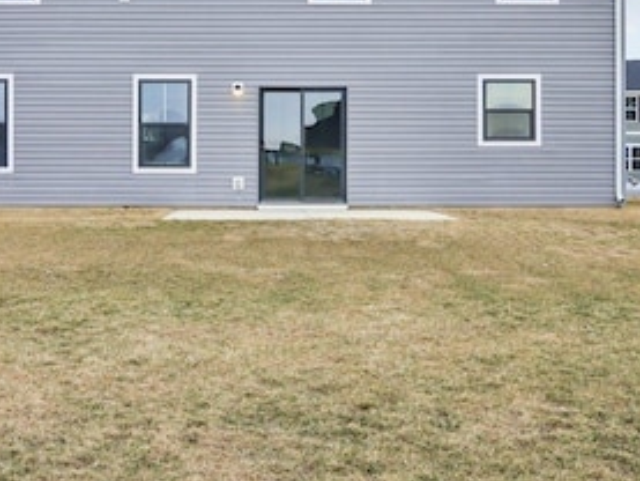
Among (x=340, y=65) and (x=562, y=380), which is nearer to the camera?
(x=562, y=380)

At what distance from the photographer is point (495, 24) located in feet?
51.5

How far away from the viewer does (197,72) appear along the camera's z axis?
1531 cm

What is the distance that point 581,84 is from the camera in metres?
16.0

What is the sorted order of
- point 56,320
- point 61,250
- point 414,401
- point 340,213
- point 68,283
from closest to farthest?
point 414,401, point 56,320, point 68,283, point 61,250, point 340,213

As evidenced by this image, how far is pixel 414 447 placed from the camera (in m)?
4.33

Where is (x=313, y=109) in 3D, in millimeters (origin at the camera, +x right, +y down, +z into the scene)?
(-161, -2648, 15690)

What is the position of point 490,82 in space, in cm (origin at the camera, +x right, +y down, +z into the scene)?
(339, -320, 1583)

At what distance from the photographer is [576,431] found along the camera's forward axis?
4.61m

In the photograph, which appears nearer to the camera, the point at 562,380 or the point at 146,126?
the point at 562,380

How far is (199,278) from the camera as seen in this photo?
26.6 feet

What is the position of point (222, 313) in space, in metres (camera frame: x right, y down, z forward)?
(-0.85, 0.61, 6.83)

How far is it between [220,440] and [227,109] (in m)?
11.8

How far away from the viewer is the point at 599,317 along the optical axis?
22.9 feet

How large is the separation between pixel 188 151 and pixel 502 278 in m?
8.65

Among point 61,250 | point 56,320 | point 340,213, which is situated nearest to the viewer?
point 56,320

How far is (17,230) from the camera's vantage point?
11207mm

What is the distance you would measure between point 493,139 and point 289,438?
12499mm

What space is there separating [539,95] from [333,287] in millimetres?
9666

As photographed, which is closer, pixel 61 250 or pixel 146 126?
pixel 61 250

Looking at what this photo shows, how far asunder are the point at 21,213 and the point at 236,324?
9015mm

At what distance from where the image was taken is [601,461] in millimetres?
4256

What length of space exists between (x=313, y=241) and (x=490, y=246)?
2292 millimetres
